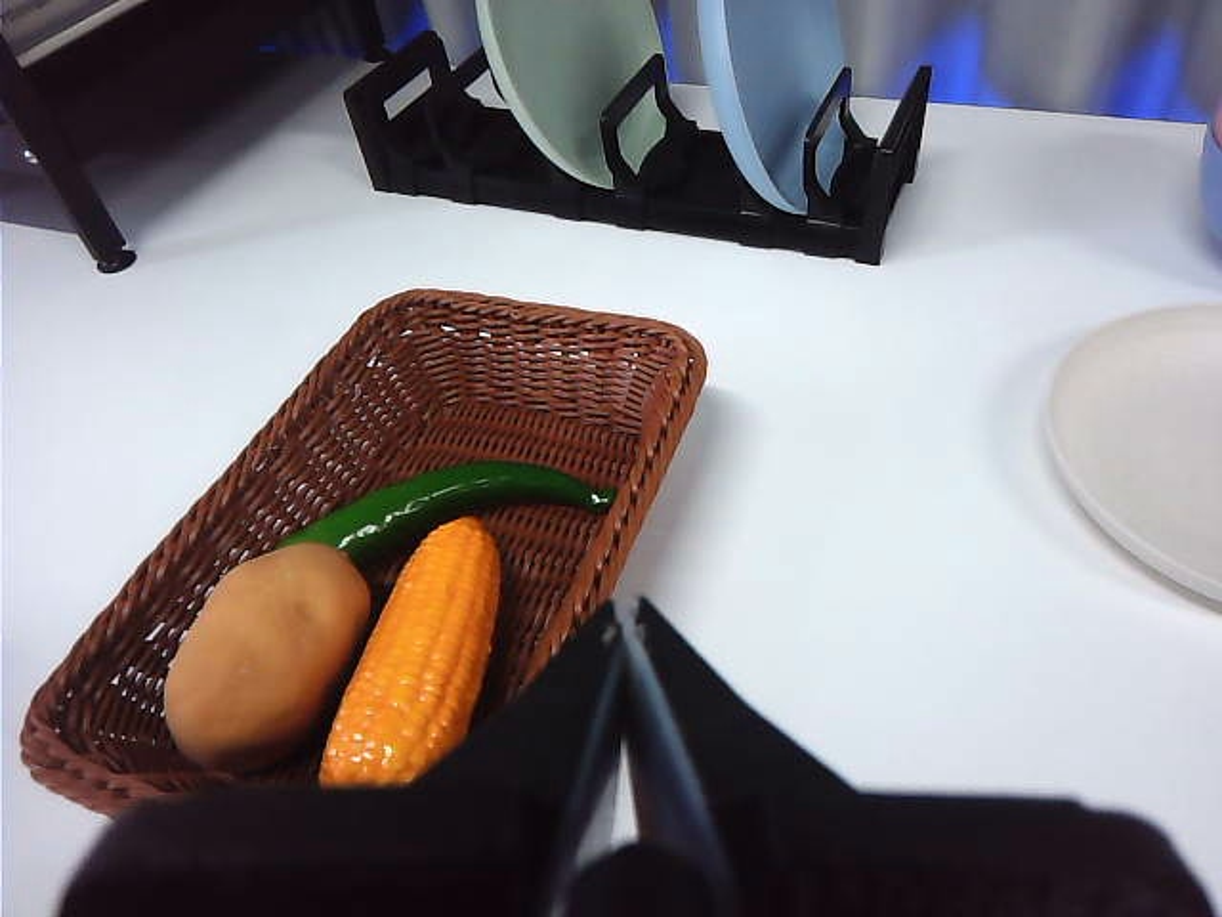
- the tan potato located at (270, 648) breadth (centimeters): 5.8
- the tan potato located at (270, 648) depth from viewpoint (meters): 0.320
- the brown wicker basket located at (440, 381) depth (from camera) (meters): 0.495
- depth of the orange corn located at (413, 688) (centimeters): 31.6
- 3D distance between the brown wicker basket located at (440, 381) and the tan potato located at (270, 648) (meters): 0.211
